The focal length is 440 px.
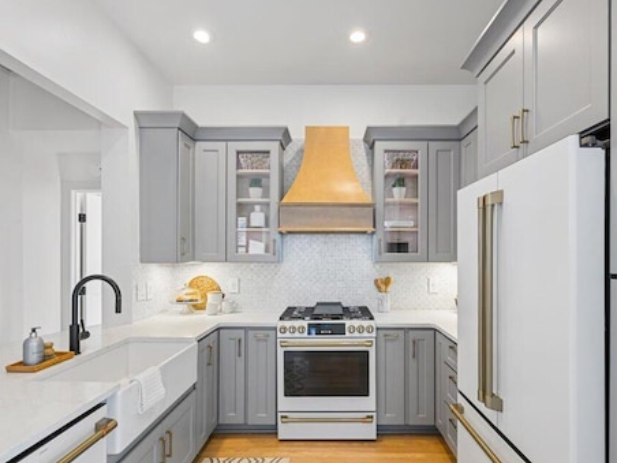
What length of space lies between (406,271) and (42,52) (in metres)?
3.03

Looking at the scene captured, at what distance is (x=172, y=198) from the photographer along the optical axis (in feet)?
11.3

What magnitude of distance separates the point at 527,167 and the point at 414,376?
7.57 feet

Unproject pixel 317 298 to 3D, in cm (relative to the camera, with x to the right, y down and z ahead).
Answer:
(9, 62, 400)

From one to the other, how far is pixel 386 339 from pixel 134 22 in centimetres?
282

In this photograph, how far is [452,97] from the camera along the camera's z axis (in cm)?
398

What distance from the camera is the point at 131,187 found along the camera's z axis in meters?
3.34

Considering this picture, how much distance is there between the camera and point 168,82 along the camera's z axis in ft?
13.1

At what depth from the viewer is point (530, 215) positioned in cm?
141

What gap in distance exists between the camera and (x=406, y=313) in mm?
3810

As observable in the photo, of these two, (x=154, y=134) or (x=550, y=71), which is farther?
(x=154, y=134)

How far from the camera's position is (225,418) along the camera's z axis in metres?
3.37

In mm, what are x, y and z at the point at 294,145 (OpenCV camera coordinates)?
(-125, -778, 4058)

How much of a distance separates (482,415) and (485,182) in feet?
3.25

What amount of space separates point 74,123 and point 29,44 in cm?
144

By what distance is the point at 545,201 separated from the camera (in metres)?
1.32

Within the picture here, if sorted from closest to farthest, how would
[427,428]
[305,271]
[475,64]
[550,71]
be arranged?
[550,71] → [475,64] → [427,428] → [305,271]

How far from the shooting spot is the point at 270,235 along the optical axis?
375 centimetres

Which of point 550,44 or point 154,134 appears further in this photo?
point 154,134

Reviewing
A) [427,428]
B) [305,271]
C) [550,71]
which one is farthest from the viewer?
[305,271]

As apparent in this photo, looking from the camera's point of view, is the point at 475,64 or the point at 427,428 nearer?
the point at 475,64

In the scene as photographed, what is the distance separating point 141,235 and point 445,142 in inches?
100

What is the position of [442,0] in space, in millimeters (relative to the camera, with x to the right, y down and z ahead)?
(806, -1372, 2659)
